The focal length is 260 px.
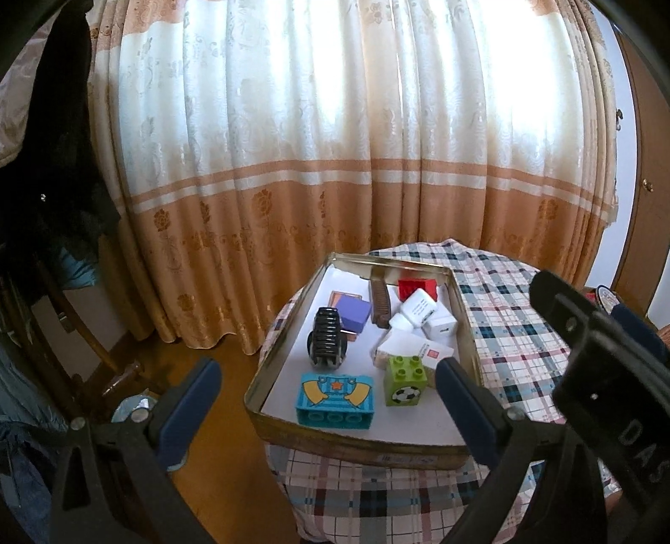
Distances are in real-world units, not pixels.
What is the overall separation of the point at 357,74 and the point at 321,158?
252 mm

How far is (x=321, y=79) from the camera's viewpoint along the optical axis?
0.528m

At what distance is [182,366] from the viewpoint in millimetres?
945

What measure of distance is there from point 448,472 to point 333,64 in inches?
31.19

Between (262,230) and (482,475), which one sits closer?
(482,475)

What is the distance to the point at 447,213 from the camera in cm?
64.4

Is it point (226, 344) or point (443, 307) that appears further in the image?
point (226, 344)

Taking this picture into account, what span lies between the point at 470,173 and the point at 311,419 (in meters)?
0.652

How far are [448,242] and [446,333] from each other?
307 millimetres

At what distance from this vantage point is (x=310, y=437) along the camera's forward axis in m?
0.158

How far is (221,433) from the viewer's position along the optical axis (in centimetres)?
71.5

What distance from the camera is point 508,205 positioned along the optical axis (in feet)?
2.189

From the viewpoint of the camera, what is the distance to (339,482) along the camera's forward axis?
0.153 m

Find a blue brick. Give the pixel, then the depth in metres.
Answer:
(335,401), 0.187 metres

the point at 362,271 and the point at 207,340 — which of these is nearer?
the point at 362,271

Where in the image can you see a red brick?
[415,284]

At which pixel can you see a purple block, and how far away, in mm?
(355,312), 290 mm

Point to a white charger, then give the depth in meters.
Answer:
[440, 327], 0.284 meters

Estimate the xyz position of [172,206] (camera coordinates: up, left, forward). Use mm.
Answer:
(233, 551, 737)

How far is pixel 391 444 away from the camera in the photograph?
0.141 m

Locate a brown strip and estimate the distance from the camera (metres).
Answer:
(379, 297), 0.348 metres

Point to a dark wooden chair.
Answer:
[73, 318]

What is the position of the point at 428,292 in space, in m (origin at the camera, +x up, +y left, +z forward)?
(-0.025, -0.118, 0.310)
